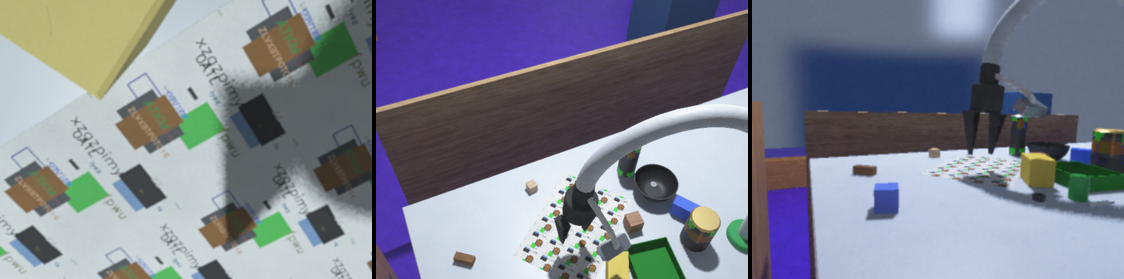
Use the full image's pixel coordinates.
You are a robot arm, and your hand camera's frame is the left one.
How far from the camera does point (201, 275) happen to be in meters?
0.181

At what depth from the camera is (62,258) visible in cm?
18.4

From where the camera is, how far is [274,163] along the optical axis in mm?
158

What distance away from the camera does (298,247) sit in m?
0.171

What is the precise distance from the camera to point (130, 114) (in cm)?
15.7

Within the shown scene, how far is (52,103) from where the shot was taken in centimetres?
15.9

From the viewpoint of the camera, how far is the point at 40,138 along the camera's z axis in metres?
0.164
